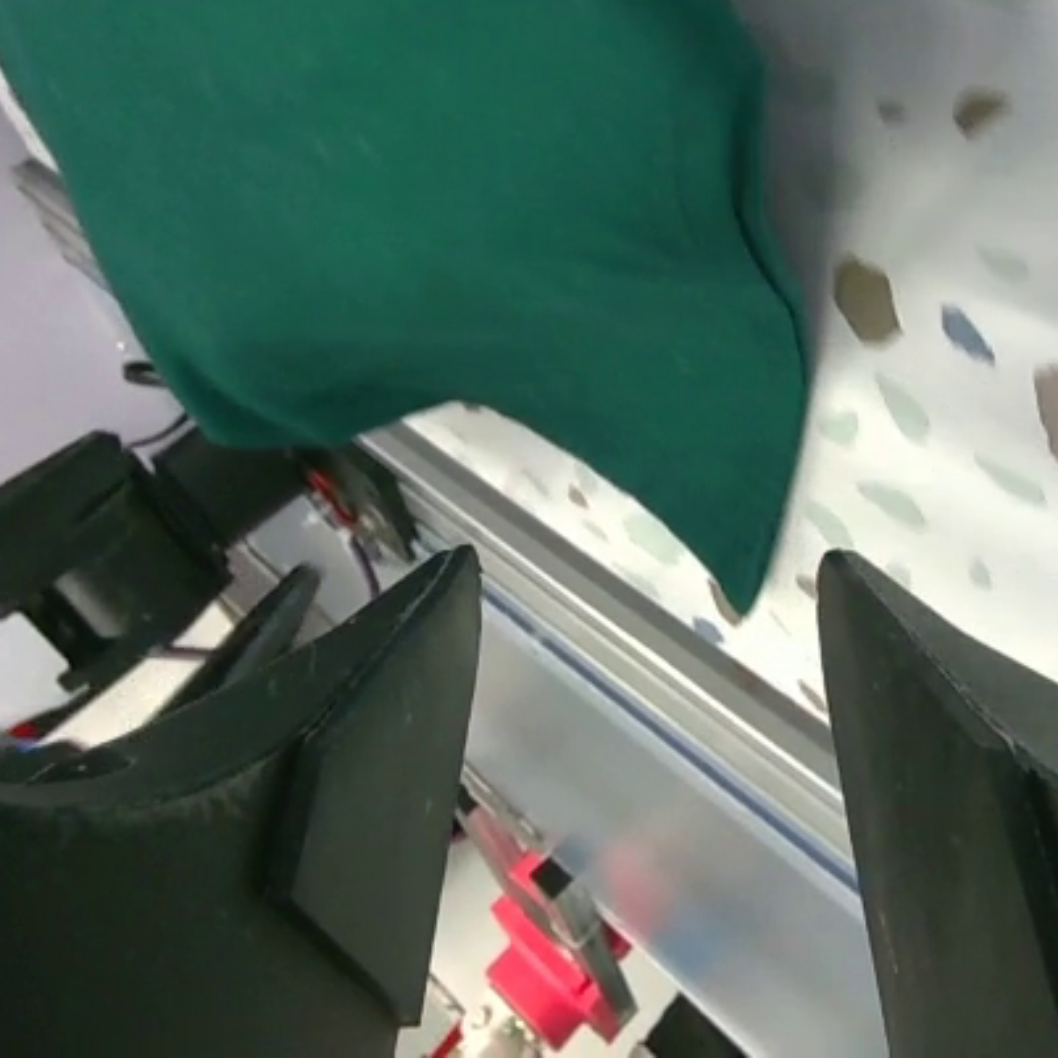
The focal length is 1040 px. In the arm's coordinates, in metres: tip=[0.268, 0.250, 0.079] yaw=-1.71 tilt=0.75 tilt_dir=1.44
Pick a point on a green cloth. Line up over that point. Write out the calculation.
Green cloth: at (388, 77)
Spot straight below the gripper: (921, 317)
Gap right in the image ≈ -0.081 m
Gap up in the image ≈ 0.033 m
Image right, in the arm's axes = (cos(yaw), sin(yaw)) = (cos(-1.71), sin(-1.71)) = (-0.139, -0.990)
Image up, in the arm's axes = (-sin(yaw), cos(yaw)) = (0.990, -0.139)
Move = gap right × image right + gap up × image up = -0.081 × (-0.139, -0.990) + 0.033 × (0.990, -0.139) = (0.044, 0.076) m
Target = tip + move = (0.268, 0.250) + (0.044, 0.076) = (0.312, 0.326) m
Distance to move = √(0.044² + 0.076²) = 0.088 m
Lined up before the move (within 0.02 m)? 0.088 ≥ 0.02, so no
